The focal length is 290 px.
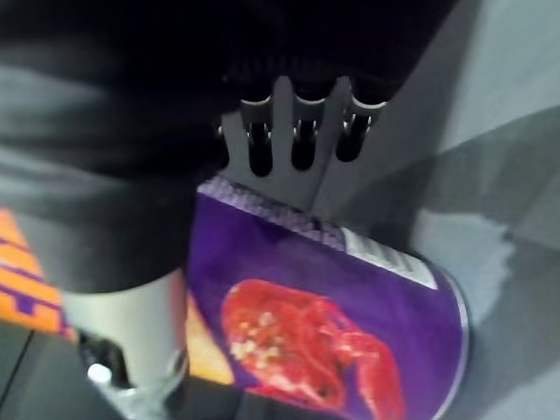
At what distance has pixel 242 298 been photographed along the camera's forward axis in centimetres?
8.0

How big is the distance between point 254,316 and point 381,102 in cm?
8.9

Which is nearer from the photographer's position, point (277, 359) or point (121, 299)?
point (121, 299)

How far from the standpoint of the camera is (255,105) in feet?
0.422

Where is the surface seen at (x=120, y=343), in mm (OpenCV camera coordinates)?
(-34, 29, 60)

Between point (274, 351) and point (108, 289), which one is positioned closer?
point (108, 289)

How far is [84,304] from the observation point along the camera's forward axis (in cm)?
5.6

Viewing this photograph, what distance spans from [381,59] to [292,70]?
0.069 feet

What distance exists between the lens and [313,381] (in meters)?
0.083

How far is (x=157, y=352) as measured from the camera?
6.4 cm

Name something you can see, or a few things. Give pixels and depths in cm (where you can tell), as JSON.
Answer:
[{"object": "grey shelf board", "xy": [521, 121]}, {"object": "purple can", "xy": [329, 328]}, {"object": "orange package", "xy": [7, 272], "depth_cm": 6.8}]

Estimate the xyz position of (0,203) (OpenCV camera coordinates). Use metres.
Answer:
(-0.046, -0.001, 0.045)

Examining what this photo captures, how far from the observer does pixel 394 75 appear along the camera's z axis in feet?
0.254

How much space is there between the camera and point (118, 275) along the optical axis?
5.5 cm

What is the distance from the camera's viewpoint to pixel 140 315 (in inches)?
2.33

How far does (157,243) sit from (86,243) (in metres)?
0.012

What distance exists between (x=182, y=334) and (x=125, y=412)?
23 mm

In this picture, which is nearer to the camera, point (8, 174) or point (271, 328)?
point (8, 174)
